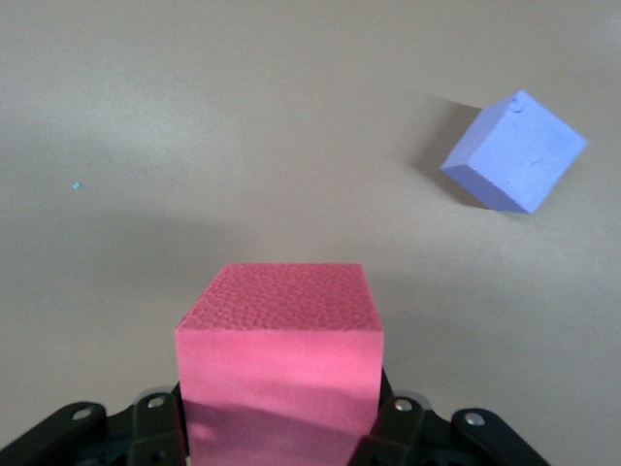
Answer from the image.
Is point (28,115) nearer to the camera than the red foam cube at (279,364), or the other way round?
red foam cube at (279,364)
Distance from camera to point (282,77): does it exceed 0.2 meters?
Yes.
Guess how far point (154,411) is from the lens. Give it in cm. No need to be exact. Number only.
11
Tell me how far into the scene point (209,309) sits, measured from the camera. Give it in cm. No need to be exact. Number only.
12
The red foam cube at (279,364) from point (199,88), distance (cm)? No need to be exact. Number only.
26
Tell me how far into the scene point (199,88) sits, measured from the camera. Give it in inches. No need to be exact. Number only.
12
